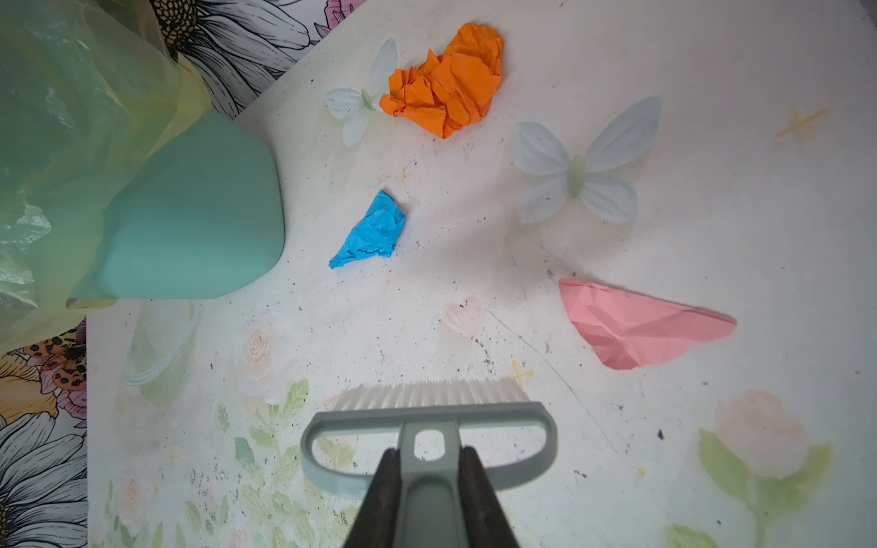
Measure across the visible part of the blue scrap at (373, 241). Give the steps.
Actual size ≈ 5.0 cm
Opposite edges: (354, 227), (391, 254)
Size in pixels = sqrt((391 - 354)^2 + (254 - 227)^2) = 46 px
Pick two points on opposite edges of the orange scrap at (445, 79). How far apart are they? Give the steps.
Actual size ≈ 7.7 cm
Opposite edges: (428, 53), (475, 123)
Size in pixels = sqrt((475 - 428)^2 + (123 - 53)^2) = 84 px
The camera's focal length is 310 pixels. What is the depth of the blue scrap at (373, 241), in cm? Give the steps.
Distance = focal length * actual size / size in pixels = 310 * 5.0 / 46 = 33.7 cm
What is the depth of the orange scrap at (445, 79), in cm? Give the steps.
Distance = focal length * actual size / size in pixels = 310 * 7.7 / 84 = 28.4 cm
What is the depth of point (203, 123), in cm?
30.5
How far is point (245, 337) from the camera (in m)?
0.405
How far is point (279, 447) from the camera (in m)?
0.362
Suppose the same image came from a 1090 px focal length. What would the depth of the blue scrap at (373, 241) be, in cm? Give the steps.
Distance = focal length * actual size / size in pixels = 1090 * 5.0 / 46 = 118.5 cm
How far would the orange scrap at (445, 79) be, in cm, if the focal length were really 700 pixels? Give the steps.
Distance = focal length * actual size / size in pixels = 700 * 7.7 / 84 = 64.2 cm
